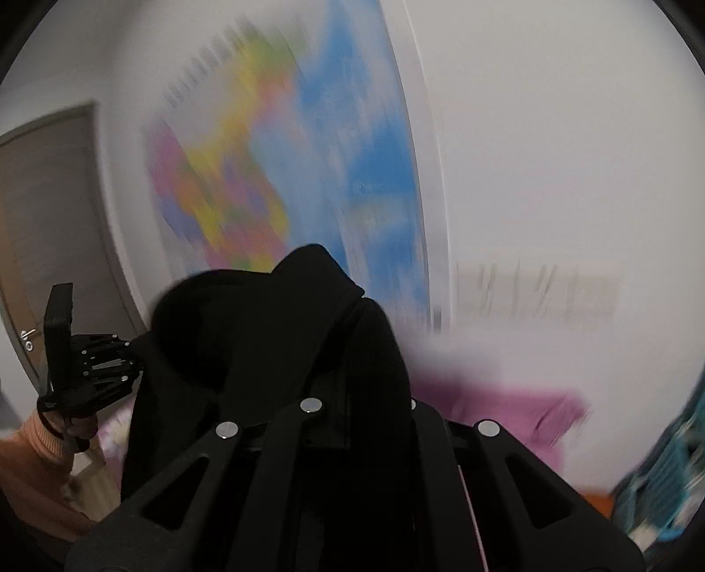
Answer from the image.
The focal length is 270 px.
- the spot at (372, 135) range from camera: 13.4 inches
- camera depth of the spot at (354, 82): 12.2 inches
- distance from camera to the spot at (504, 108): 9.6 inches
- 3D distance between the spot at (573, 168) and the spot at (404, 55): 10.4 inches
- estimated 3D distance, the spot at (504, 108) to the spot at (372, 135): 7.3 inches
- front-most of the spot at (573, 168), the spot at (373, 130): the spot at (573, 168)
